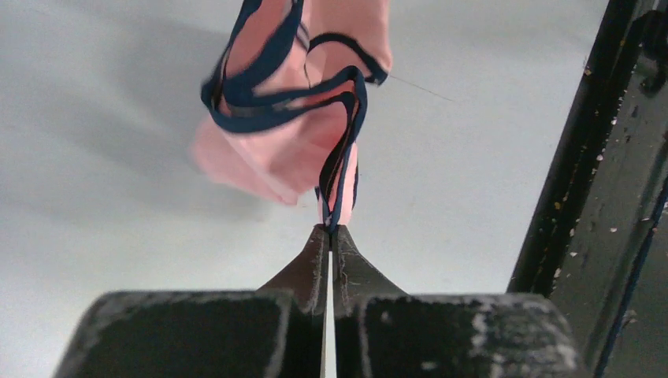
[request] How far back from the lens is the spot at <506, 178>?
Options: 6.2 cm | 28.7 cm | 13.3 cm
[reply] 28.7 cm
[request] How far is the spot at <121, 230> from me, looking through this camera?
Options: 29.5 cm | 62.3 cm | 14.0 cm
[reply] 29.5 cm
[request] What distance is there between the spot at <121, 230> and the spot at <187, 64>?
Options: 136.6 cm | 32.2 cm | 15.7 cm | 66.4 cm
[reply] 15.7 cm
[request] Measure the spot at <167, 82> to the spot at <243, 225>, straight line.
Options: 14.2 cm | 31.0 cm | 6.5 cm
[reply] 14.2 cm
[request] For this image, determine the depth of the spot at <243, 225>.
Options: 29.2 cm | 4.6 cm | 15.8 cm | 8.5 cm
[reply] 29.2 cm
